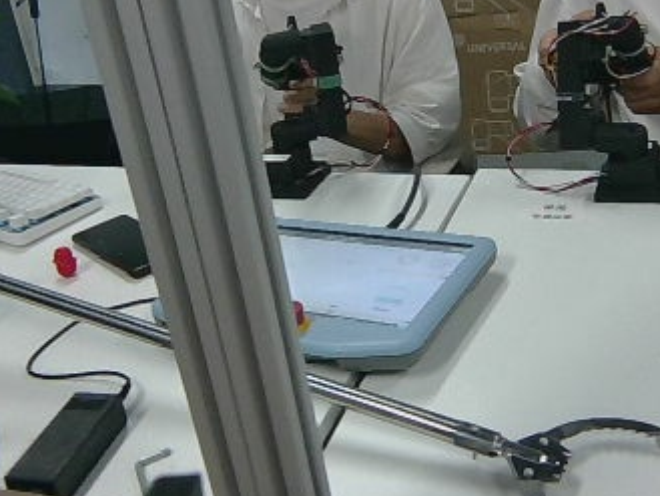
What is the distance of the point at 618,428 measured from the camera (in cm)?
71.8

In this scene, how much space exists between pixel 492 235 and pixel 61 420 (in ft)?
1.565

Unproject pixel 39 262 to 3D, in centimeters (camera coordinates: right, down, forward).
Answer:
(-33.8, 1.4, 113.4)

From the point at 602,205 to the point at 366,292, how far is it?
1.055 feet

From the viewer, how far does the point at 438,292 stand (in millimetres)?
869

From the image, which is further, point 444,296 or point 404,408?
point 444,296

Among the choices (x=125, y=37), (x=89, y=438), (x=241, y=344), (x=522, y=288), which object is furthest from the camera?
(x=522, y=288)

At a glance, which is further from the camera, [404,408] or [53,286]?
[53,286]

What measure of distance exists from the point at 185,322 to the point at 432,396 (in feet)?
1.165

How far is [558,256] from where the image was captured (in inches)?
37.96

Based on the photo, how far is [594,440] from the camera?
28.09 inches

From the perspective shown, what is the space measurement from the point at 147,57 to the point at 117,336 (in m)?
0.584

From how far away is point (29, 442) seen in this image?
83.5 cm

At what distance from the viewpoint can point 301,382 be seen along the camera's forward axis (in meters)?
0.505

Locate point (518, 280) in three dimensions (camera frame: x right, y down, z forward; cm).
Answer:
(18.9, 3.3, 93.3)

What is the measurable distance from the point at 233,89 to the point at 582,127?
0.703 meters

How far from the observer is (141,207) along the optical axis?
464 millimetres

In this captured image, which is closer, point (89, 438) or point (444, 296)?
point (89, 438)

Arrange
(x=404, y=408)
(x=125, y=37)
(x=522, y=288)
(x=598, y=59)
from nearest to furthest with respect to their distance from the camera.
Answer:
(x=125, y=37) < (x=404, y=408) < (x=522, y=288) < (x=598, y=59)

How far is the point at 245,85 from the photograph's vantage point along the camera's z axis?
43.6cm

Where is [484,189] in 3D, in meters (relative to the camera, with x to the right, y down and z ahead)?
(0.188, -0.070, 1.129)

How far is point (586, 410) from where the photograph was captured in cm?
74.6

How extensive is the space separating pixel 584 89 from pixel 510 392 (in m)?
0.429
